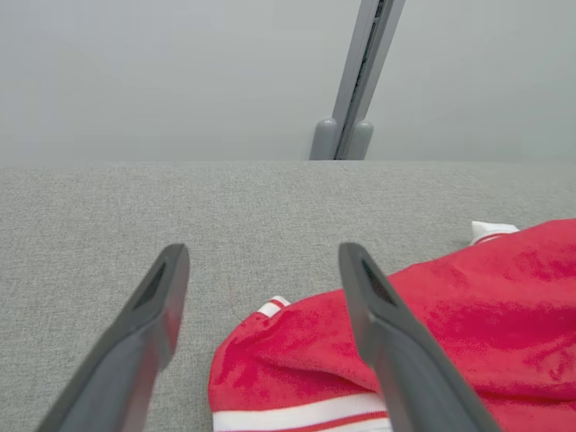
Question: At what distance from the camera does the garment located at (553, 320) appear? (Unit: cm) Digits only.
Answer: 20.6

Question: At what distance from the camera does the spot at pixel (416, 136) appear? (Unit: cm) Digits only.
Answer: 77.4

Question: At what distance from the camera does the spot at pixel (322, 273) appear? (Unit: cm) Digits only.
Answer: 27.1

